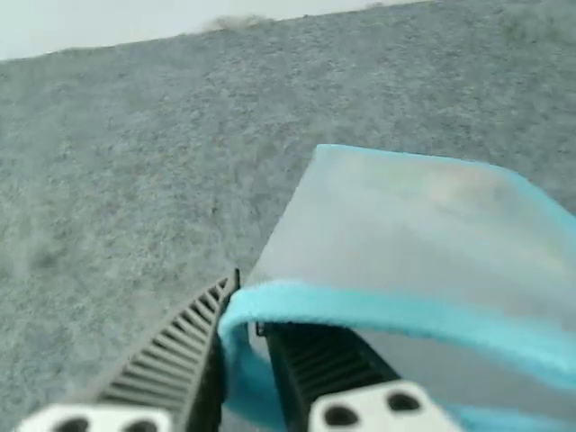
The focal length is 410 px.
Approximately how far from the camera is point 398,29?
12.99 inches

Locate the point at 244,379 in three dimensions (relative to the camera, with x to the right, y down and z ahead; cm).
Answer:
(-1.2, 4.4, 11.3)

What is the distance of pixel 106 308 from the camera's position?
0.218 metres

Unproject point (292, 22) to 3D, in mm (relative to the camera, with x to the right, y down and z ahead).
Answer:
(5, -167, 347)

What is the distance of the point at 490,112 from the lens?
276mm

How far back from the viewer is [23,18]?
1.065 feet

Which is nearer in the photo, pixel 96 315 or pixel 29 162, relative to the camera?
pixel 96 315

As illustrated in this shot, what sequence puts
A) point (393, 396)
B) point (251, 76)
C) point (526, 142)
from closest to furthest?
point (393, 396), point (526, 142), point (251, 76)

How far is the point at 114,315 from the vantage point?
8.48 inches

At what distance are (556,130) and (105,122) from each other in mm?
306

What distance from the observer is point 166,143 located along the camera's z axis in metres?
0.278

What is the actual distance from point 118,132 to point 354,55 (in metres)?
0.186

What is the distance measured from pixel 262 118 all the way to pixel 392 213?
0.124m

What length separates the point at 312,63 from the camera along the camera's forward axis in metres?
0.315

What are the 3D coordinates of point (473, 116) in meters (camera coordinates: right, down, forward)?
(0.126, -0.069, 0.275)

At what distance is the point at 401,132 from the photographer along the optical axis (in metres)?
0.272

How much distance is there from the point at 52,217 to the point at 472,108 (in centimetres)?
28.2

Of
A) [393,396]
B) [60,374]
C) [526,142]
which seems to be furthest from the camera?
[526,142]

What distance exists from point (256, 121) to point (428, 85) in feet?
0.416

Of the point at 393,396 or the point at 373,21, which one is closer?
the point at 393,396

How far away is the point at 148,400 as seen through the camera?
0.077 meters

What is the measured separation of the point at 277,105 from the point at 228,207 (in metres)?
0.092
